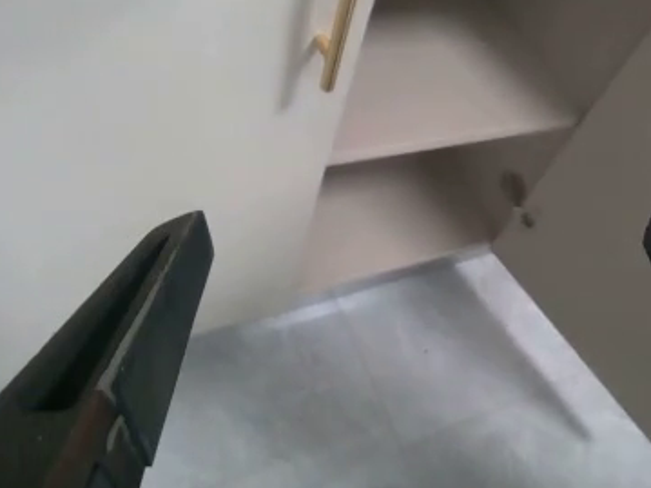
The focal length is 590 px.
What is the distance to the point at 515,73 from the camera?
79.4cm

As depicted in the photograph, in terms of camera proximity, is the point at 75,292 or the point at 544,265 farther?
the point at 544,265

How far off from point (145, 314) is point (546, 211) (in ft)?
2.715

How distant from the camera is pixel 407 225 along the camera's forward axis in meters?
0.963

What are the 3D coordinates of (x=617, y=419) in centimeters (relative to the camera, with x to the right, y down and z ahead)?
(49.7, 30.0, 94.7)

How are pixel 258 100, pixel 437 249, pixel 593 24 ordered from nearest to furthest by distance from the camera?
pixel 258 100 → pixel 593 24 → pixel 437 249

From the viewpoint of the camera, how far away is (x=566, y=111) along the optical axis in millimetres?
766

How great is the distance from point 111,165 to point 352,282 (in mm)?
560

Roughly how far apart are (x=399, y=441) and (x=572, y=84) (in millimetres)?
559

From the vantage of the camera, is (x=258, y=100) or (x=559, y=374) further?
(x=559, y=374)

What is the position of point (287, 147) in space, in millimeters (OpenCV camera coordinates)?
(-32, -85, 536)

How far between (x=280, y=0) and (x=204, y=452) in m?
0.606

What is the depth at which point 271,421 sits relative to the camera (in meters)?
0.838

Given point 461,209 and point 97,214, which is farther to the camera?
point 461,209

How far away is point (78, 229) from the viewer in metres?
0.517

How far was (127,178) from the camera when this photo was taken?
48.7 centimetres

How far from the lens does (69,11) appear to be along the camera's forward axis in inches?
13.90

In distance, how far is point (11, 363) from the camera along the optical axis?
2.163 ft

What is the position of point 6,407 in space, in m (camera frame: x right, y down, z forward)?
(-0.042, 0.022, 0.083)

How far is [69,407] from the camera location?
0.287 ft

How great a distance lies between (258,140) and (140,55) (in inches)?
5.35

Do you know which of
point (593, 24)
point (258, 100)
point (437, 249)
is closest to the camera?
point (258, 100)

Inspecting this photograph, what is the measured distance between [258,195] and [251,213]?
0.029m
